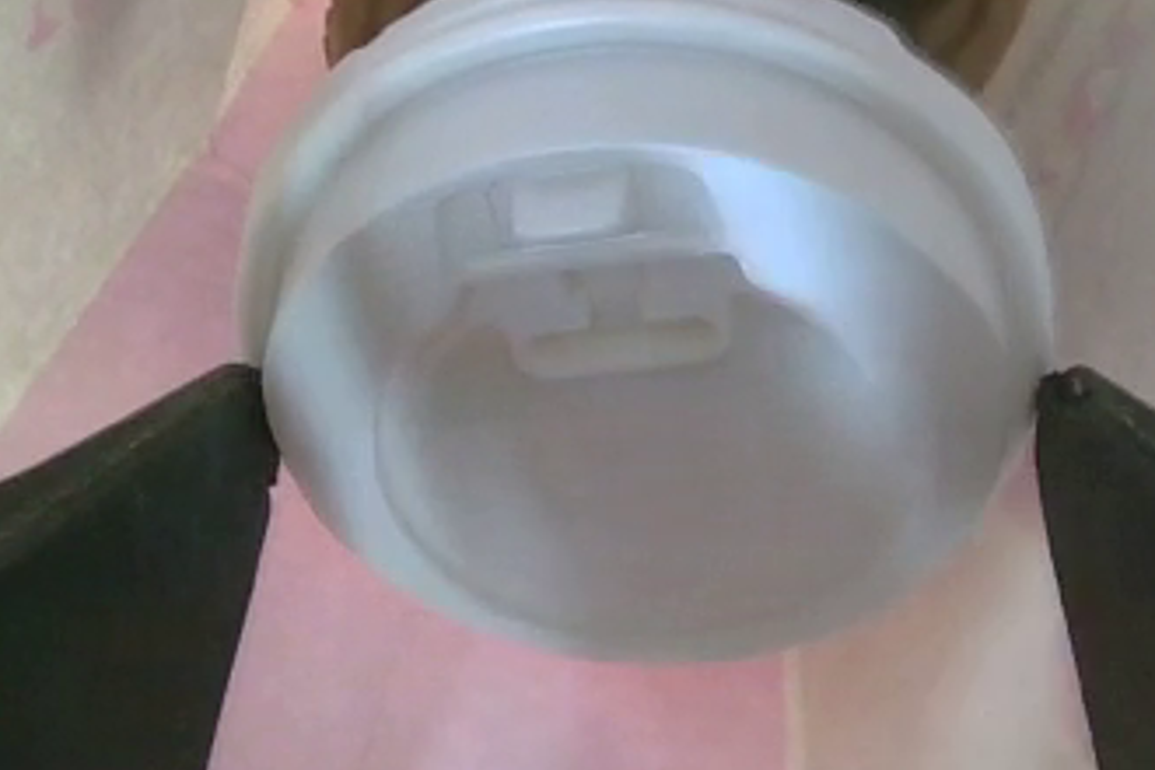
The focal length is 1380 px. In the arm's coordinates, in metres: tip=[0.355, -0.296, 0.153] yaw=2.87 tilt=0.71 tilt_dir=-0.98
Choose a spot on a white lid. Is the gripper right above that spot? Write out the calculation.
White lid: pixel (645, 309)
Spot straight below the gripper: (654, 402)
Error right in the picture ≈ 0.004 m
Error up in the picture ≈ 0.016 m
Picture right, in the arm's axes = (cos(yaw), sin(yaw)) = (cos(2.87), sin(2.87)) = (-0.963, 0.268)
Picture up, in the arm's axes = (-sin(yaw), cos(yaw)) = (-0.268, -0.963)
Move = error right × picture right + error up × picture up = 0.004 × (-0.963, 0.268) + 0.016 × (-0.268, -0.963) = (-0.008, -0.014) m
Target = tip + move = (0.355, -0.296) + (-0.008, -0.014) = (0.347, -0.310) m
Distance to move = √((-0.008)² + (-0.014)²) = 0.016 m
Lined up (within 0.02 m)? 0.016 < 0.02, so yes
